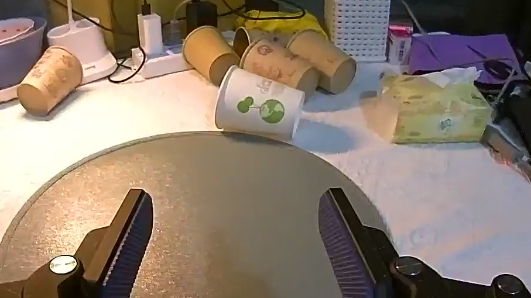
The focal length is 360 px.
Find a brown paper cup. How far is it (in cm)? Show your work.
Position in the image: (335, 68)
Endpoints: (292, 36), (350, 84)
Size in pixels = √((350 - 292)² + (84 - 36)²) = 75 px
Real size ≈ 10.1 cm
Depth = focal length × real size / size in pixels = 360 × 10.1 / 75 = 48.5 cm
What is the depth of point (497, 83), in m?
0.413
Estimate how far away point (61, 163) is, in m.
0.345
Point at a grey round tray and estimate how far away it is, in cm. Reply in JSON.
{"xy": [235, 297], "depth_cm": 21.6}
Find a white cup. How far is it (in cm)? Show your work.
Position in the image: (257, 104)
Endpoints: (218, 94), (297, 124)
Size in pixels = √((297 - 218)² + (124 - 94)²) = 85 px
Real size ≈ 8.6 cm
Depth = focal length × real size / size in pixels = 360 × 8.6 / 85 = 36.4 cm
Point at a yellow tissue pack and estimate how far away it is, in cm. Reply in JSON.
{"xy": [417, 110], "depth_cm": 34.3}
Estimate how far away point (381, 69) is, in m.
0.535
